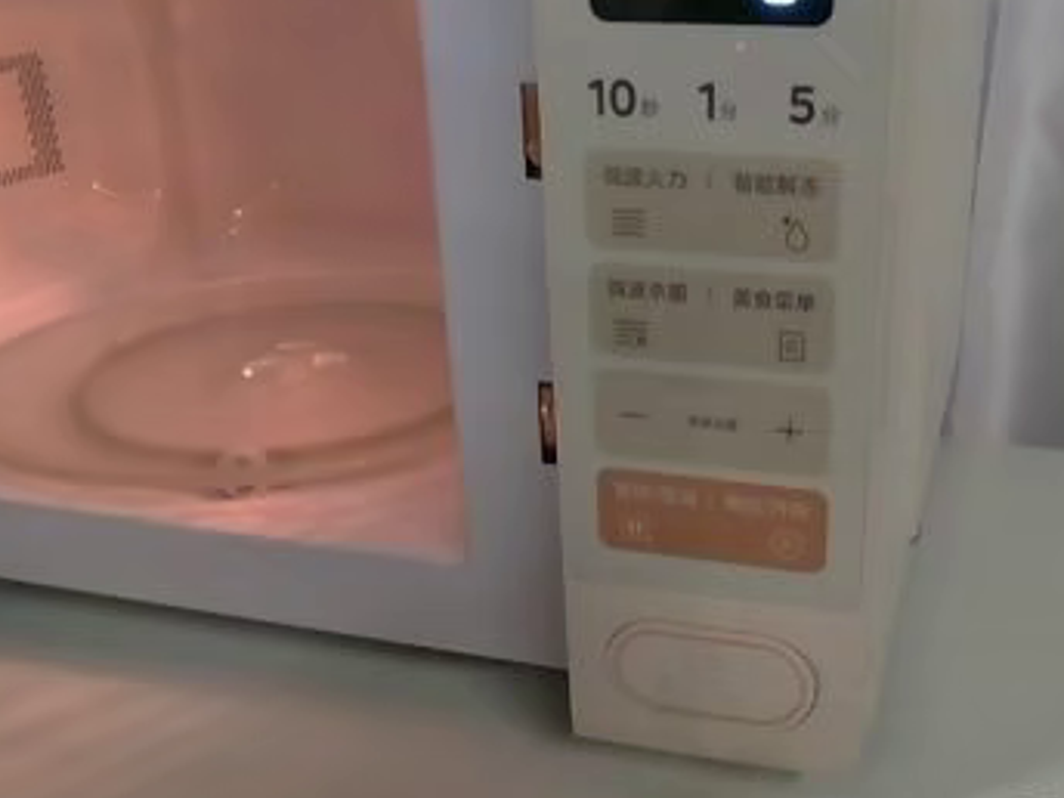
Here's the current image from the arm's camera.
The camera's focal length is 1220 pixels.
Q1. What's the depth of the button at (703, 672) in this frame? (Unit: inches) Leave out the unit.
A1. 12.8

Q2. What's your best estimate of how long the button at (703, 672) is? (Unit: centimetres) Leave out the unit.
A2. 5.6

